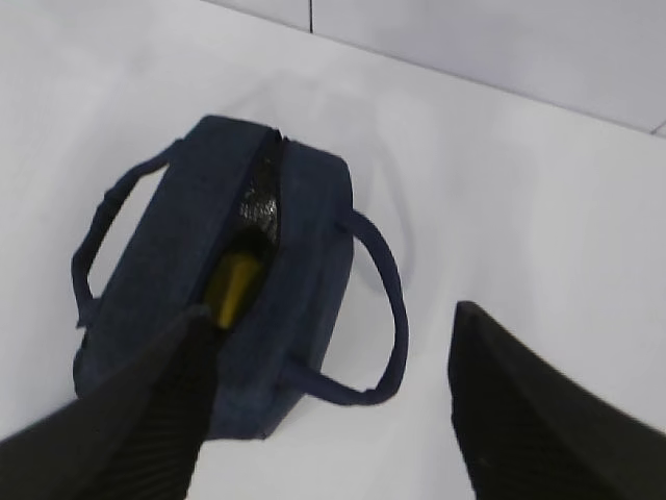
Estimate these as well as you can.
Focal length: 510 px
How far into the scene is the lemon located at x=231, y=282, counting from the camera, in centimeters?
41.8 cm
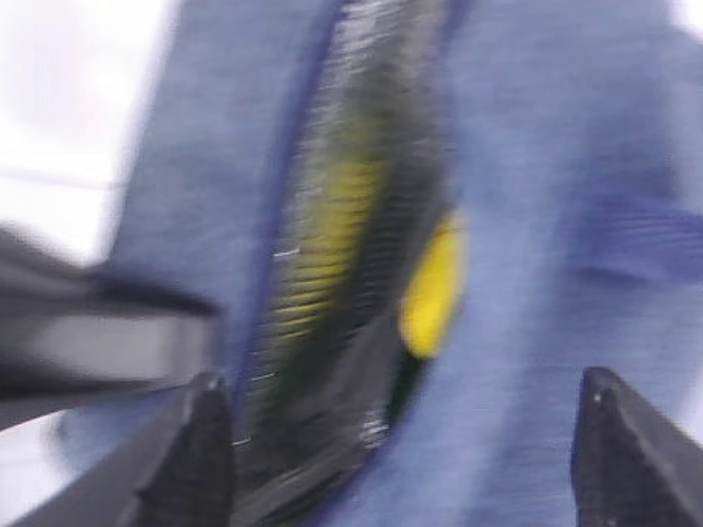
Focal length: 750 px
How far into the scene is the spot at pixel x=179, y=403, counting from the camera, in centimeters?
10.8 cm
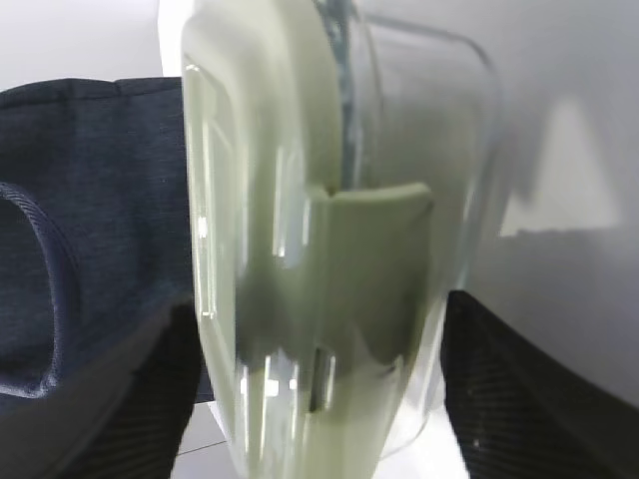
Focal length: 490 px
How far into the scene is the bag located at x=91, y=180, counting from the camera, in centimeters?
31.9 cm
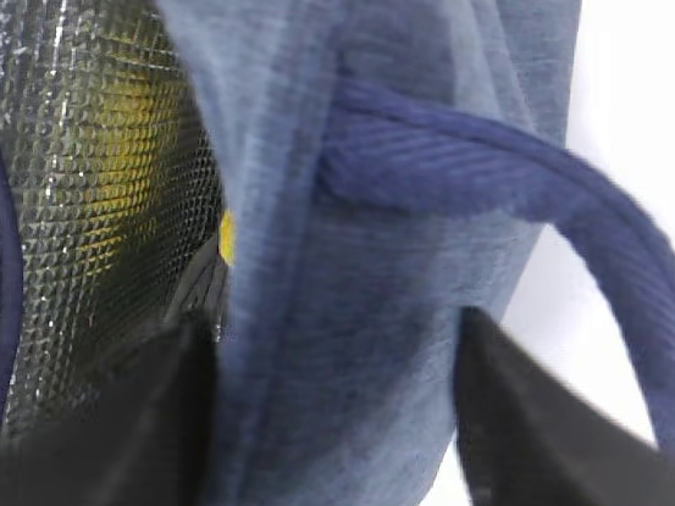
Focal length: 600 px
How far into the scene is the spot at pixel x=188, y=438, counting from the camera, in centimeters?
10.2 cm
